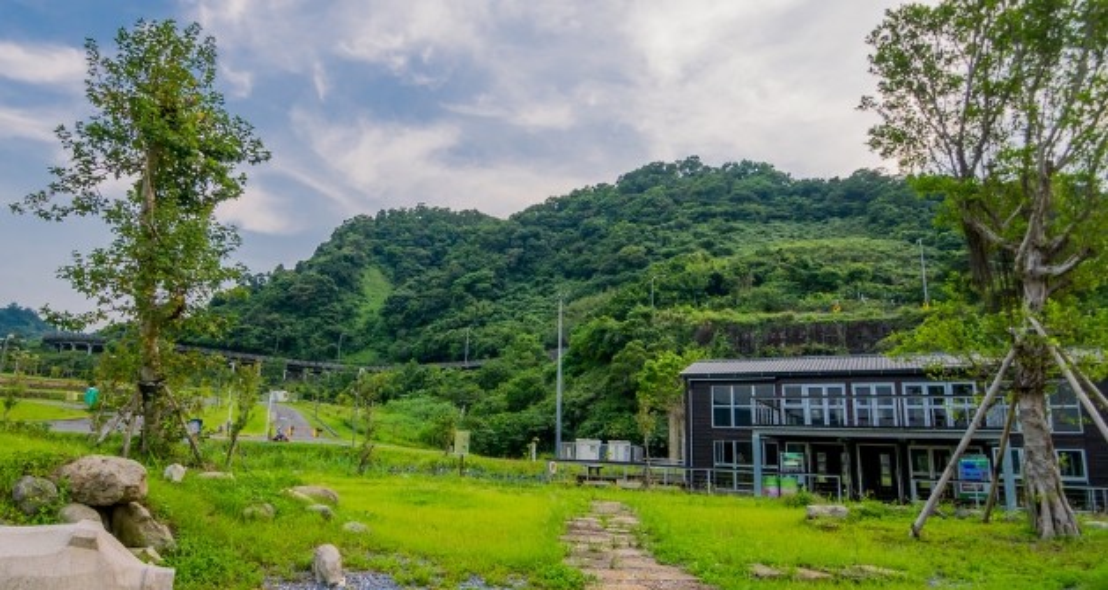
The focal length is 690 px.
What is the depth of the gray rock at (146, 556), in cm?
660.5
